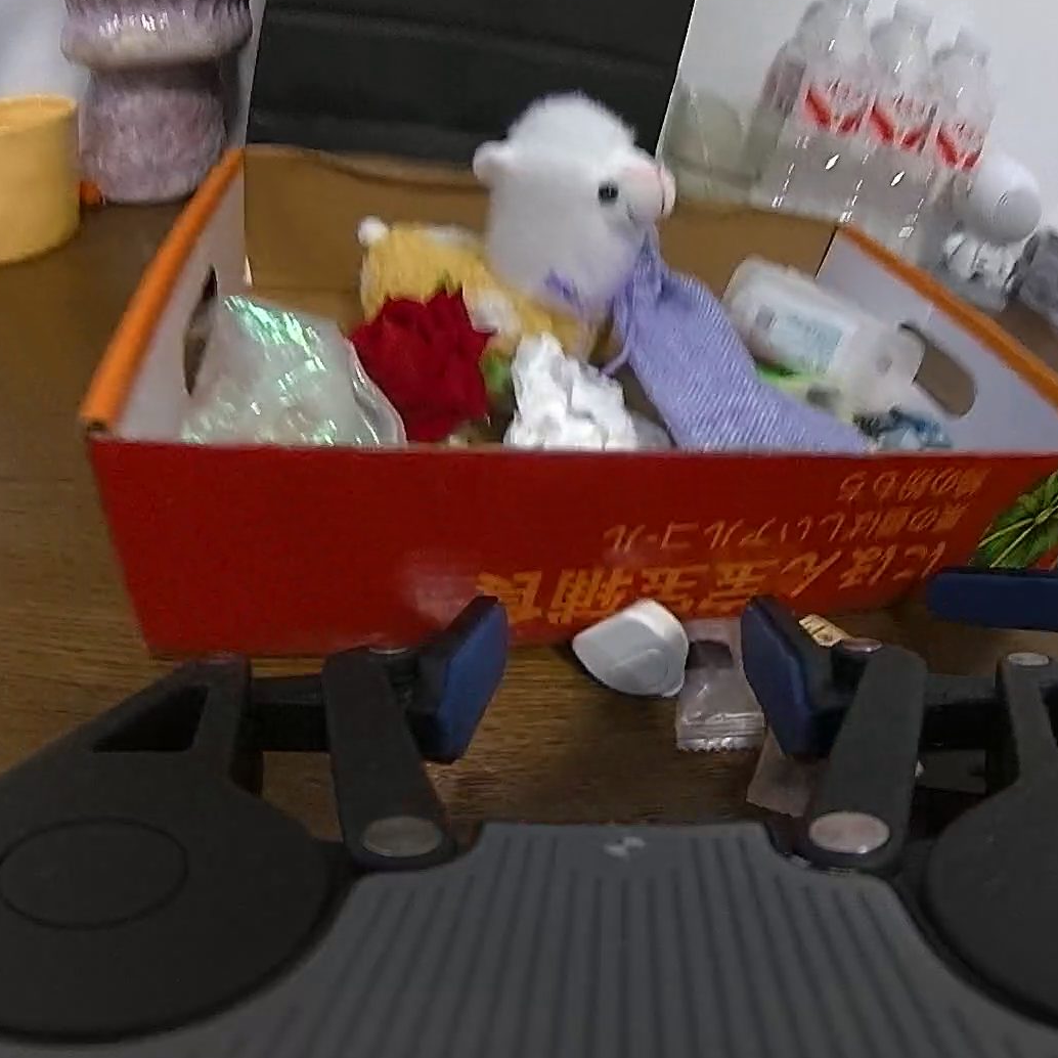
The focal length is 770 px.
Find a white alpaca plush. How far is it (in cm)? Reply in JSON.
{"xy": [577, 199], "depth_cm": 24.5}
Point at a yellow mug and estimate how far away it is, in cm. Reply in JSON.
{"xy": [3, 171], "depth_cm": 28.3}
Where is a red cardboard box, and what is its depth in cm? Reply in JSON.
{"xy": [248, 549], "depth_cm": 15.2}
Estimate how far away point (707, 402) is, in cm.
23.6
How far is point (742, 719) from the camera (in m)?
0.189
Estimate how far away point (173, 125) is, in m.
0.393
